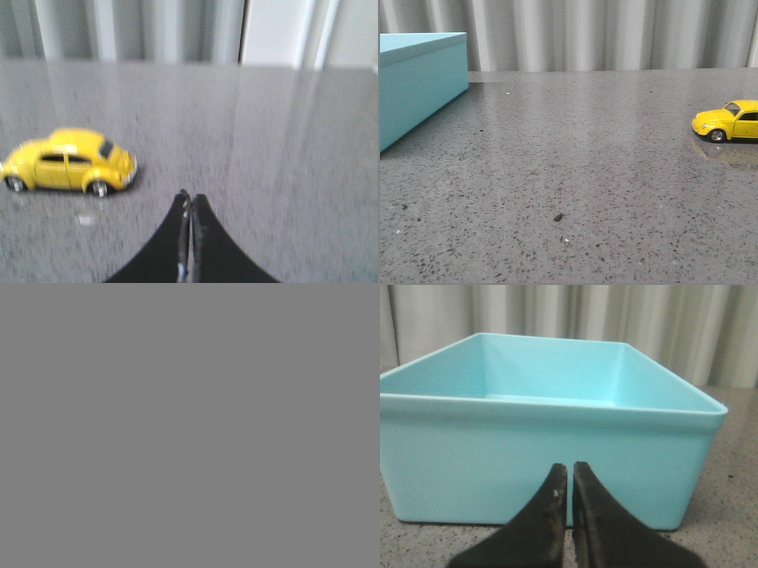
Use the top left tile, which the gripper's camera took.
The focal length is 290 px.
<question>Please compute the straight-line distance between the yellow beetle at [70, 162] and point [96, 44].</question>
<answer>around 18.1 inches</answer>
<question>Is it the yellow beetle at [70, 162] or point [340, 250] that's farther from the camera?</question>
<answer>the yellow beetle at [70, 162]</answer>
<question>Determine the distance from point [284, 207] to point [340, 250].</question>
<answer>around 1.9 inches</answer>
<question>More than 4 inches between the camera and point [284, 207]? Answer yes or no.</question>
<answer>yes</answer>
<question>Measured from the camera, is point [62, 213] farther than point [96, 44]? Answer yes or no.</question>
<answer>no</answer>
<question>Please tell me the depth of point [213, 145] as seen from the camera.</question>
<answer>around 12.6 inches</answer>
